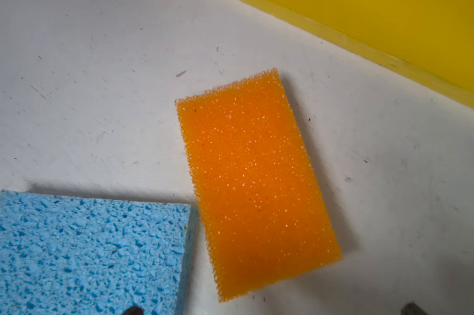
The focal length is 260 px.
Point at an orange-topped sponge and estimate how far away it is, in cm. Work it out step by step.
Location: (270, 233)
Endpoints: (217, 88), (281, 279)
Span in the image = sqrt((281 - 217)^2 + (279 - 88)^2) = 201 px
Physical span ≈ 11.2 cm
Distance = focal length * physical span / span in the image = 260 * 11.2 / 201 = 14.5 cm
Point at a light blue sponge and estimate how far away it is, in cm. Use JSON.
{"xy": [78, 258], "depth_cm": 14.7}
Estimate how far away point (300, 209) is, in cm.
14.4
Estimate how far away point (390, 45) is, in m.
0.176
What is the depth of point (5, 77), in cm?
19.3
